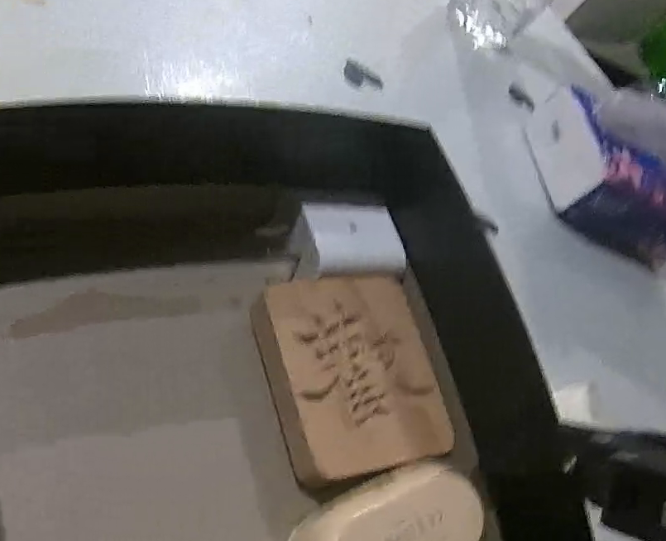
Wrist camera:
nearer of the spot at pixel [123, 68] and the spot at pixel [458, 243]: The spot at pixel [458, 243].
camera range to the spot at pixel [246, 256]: 25cm.
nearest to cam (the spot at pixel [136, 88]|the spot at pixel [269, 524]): The spot at pixel [269, 524].
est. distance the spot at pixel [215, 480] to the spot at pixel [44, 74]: 21cm.
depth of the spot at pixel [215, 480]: 20cm.
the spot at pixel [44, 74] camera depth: 26cm.
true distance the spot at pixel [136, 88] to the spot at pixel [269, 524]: 21cm.
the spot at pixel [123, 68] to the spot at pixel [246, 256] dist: 12cm.
